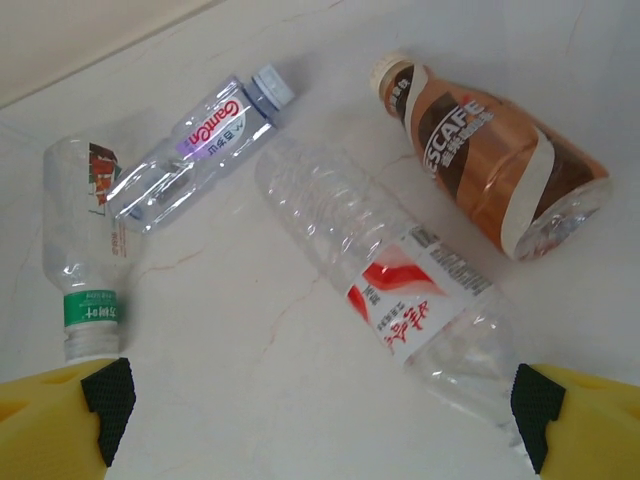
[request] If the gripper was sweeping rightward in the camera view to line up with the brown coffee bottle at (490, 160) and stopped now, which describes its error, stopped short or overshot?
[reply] Stopped short.
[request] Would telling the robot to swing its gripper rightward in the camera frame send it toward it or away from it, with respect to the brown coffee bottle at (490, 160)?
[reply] Toward it.
